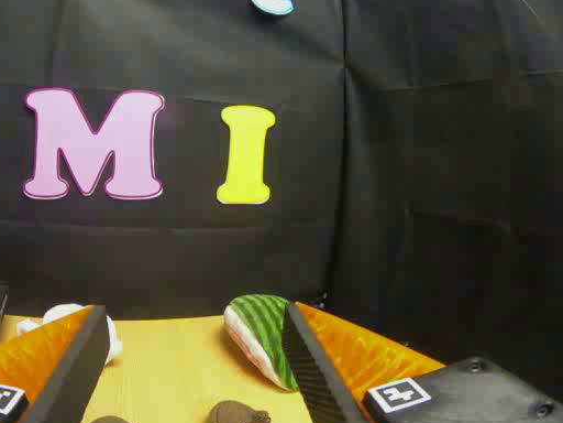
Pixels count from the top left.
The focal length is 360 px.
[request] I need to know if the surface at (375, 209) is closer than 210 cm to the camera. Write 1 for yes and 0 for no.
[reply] 1
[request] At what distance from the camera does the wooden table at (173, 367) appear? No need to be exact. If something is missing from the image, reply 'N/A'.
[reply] About 62 cm.
